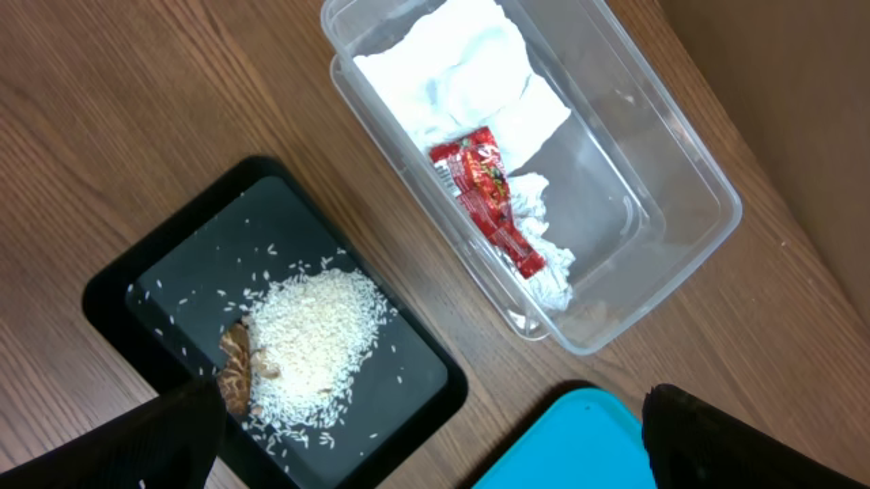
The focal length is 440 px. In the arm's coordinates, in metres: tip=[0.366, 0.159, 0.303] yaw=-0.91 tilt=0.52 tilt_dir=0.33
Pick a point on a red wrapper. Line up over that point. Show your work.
Red wrapper: pixel (466, 160)
Spot straight below the gripper: (374, 296)
Offset right in the picture ≈ 0.075 m
Offset up in the picture ≈ 0.118 m
Picture right, in the arm's axes = (cos(yaw), sin(yaw)) = (cos(-0.91), sin(-0.91)) = (0.614, -0.790)
Picture up, in the arm's axes = (-sin(yaw), cos(yaw)) = (0.790, 0.614)
Move = offset right * picture right + offset up * picture up = 0.075 * (0.614, -0.790) + 0.118 * (0.790, 0.614) = (0.139, 0.013) m
Goal = tip + move = (0.366, 0.159) + (0.139, 0.013) = (0.505, 0.172) m
Distance to move = sqrt(0.139^2 + 0.013^2) = 0.140 m
Lined up before the move (within 0.02 m)? 0.140 >= 0.02, so no
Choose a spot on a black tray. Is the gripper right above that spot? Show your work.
Black tray: pixel (204, 253)
Spot straight below the gripper: (374, 296)
Offset right in the picture ≈ -0.145 m
Offset up in the picture ≈ 0.037 m
Picture right, in the arm's axes = (cos(yaw), sin(yaw)) = (cos(-0.91), sin(-0.91)) = (0.614, -0.790)
Picture up, in the arm's axes = (-sin(yaw), cos(yaw)) = (0.790, 0.614)
Move = offset right * picture right + offset up * picture up = -0.145 * (0.614, -0.790) + 0.037 * (0.790, 0.614) = (-0.060, 0.137) m
Goal = tip + move = (0.366, 0.159) + (-0.060, 0.137) = (0.306, 0.296) m
Distance to move = sqrt((-0.060)^2 + 0.137^2) = 0.150 m
Lined up (within 0.02 m)? 0.150 >= 0.02, so no
